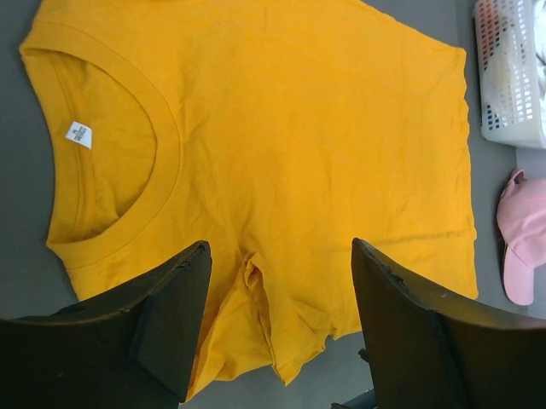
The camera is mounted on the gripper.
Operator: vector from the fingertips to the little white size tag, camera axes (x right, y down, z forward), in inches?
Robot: (-5.8, -2.8, 3.8)
